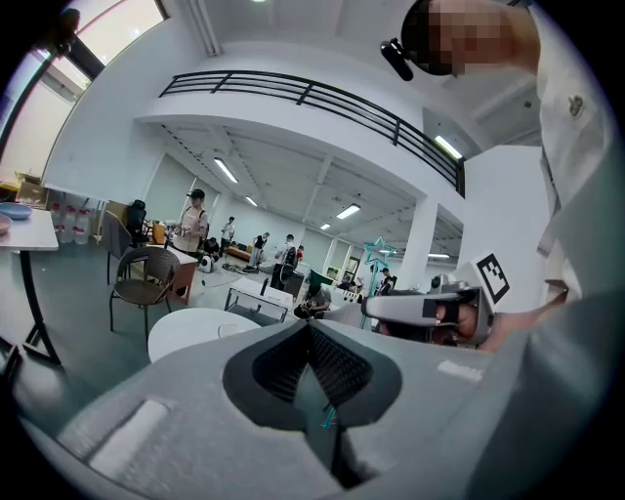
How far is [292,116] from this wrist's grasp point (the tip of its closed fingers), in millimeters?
2159

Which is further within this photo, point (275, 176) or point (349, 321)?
point (275, 176)

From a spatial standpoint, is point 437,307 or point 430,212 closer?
point 437,307

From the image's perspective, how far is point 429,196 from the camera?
169.5 cm

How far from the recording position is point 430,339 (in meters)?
0.13

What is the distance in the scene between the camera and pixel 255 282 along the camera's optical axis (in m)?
1.85

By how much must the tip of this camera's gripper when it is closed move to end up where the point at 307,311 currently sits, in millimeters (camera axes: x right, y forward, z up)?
(-50, 2296, -1055)

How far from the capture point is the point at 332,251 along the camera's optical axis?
501.9 centimetres

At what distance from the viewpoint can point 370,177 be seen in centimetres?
220.6

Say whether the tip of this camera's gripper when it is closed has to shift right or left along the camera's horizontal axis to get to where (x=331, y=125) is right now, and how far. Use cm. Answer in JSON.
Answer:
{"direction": "right", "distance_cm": 26.7}

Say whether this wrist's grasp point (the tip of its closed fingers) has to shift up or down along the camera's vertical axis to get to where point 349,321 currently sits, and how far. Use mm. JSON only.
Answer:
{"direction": "down", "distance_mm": 640}

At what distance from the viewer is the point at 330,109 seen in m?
1.65

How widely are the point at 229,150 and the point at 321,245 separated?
3854 mm

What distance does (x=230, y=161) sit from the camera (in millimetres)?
3133

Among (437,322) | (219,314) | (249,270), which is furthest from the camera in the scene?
(249,270)

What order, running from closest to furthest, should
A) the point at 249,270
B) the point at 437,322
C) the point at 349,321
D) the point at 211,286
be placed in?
the point at 437,322, the point at 349,321, the point at 211,286, the point at 249,270

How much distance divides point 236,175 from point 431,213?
4.80 m

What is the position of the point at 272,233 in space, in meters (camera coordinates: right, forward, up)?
(-1.282, 5.065, 0.446)

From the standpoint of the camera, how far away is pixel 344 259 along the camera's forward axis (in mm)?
5121

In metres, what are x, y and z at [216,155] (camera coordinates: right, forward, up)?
(-2.346, 3.004, 2.292)

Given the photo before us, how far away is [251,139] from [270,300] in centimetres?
260.0

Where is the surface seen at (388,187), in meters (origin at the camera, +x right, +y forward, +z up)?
(1.357, 2.270, 1.031)

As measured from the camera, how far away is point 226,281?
131.10 inches

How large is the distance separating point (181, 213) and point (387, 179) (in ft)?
18.73

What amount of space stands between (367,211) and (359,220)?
33.48 inches

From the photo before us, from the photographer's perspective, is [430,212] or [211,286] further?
[211,286]

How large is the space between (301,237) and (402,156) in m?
3.97
